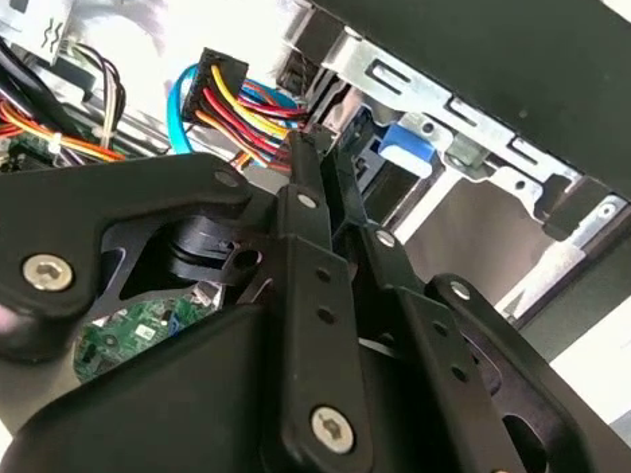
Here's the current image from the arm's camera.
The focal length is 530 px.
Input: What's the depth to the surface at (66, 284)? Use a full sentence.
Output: The range from the camera to the surface at (66, 284) is 2.7 in.
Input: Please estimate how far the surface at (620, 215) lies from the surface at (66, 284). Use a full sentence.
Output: Taking depth into account, the surface at (620, 215) and the surface at (66, 284) are 6.2 in apart.
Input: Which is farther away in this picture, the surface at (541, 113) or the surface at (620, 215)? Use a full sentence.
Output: Of the two, the surface at (541, 113) and the surface at (620, 215), the farther is the surface at (620, 215).
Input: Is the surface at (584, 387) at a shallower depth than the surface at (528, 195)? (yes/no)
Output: no
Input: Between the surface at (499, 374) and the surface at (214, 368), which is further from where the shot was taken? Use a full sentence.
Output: Measured from the camera, the farther of the surface at (214, 368) and the surface at (499, 374) is the surface at (499, 374).
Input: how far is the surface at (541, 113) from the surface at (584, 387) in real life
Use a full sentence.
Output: From the surface at (584, 387) to the surface at (541, 113) it is 14.7 in.
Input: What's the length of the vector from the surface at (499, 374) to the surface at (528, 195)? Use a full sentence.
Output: The 3D distance between the surface at (499, 374) and the surface at (528, 195) comes to 3.2 in.
